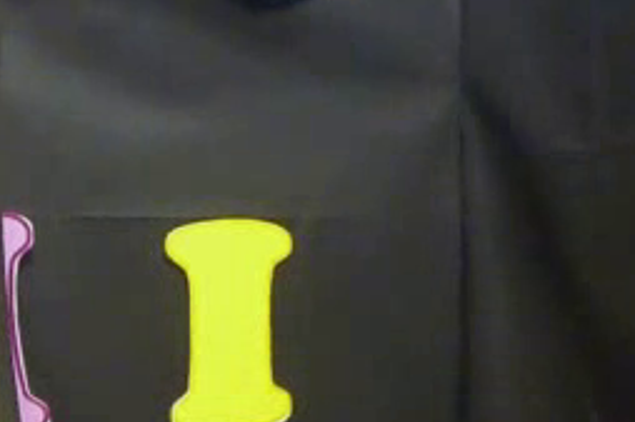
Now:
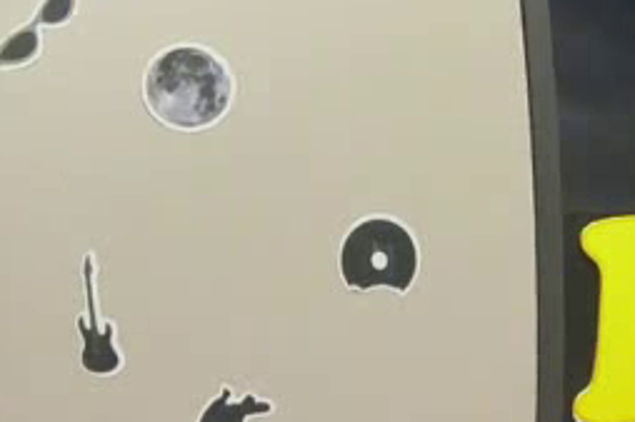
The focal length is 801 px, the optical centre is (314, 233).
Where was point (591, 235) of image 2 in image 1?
[176, 241]
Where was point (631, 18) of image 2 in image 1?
[237, 18]
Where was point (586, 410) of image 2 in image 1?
[185, 418]
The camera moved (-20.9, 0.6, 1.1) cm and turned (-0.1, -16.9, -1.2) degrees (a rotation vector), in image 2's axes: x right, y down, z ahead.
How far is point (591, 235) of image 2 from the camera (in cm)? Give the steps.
Same point in image 1: (176, 241)
Lens distortion: too large to triangulate
Estimated depth ≈ 88.2 cm
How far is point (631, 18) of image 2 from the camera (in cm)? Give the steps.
Same point in image 1: (237, 18)
Lens distortion: too large to triangulate
Estimated depth ≈ 87.6 cm
